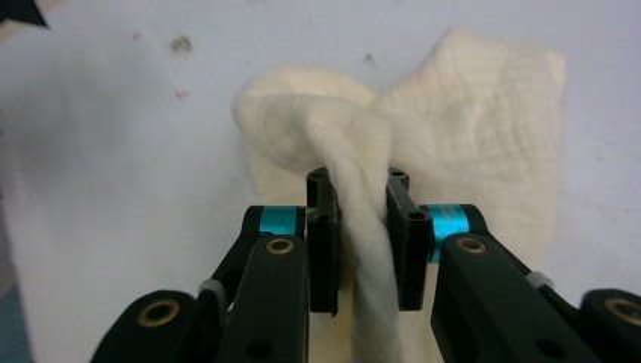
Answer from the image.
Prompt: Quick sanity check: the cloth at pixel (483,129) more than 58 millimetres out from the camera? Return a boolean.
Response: true

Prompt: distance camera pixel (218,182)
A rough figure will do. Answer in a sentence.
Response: Seen from the camera, pixel (218,182) lies at a depth of 199 millimetres.

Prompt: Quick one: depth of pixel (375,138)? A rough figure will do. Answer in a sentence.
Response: Seen from the camera, pixel (375,138) lies at a depth of 112 millimetres.

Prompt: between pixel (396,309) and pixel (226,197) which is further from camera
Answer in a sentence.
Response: Depth comparison of pixel (396,309) and pixel (226,197): the farther is pixel (226,197).

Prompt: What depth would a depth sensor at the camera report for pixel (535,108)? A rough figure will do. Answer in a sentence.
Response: The image puts pixel (535,108) at a depth of 144 millimetres.

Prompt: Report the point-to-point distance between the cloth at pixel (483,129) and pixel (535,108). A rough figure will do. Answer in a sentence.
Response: The direct distance between the cloth at pixel (483,129) and pixel (535,108) works out to 25 millimetres.

